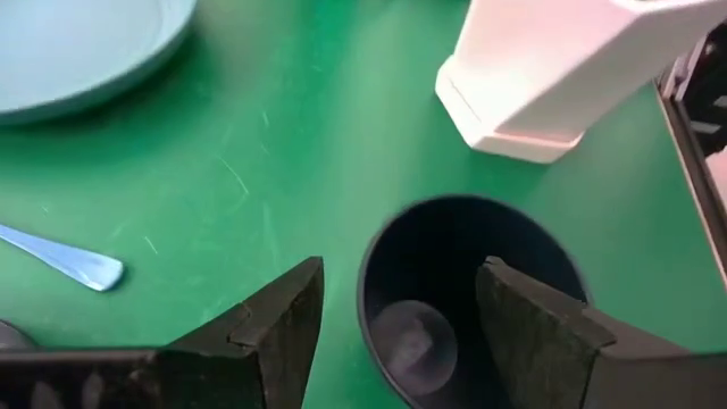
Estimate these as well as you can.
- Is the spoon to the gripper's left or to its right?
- Left.
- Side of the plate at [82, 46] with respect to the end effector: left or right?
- Left.
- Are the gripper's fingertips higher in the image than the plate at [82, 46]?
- No.
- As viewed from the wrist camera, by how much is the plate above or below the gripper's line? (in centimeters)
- Up 7.8cm.
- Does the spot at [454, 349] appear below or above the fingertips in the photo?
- Below.
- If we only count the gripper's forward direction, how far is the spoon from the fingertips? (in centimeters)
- About 9.1cm.
